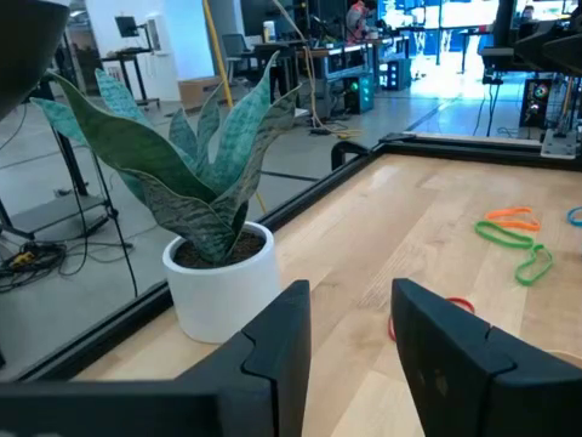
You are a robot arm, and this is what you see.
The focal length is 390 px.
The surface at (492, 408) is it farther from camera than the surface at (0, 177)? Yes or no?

No

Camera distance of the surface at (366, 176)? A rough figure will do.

0.67 metres

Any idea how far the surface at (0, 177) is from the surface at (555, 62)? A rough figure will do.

4.29 metres

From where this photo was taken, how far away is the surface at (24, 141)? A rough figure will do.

4.41 metres

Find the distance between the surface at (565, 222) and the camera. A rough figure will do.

0.46 metres

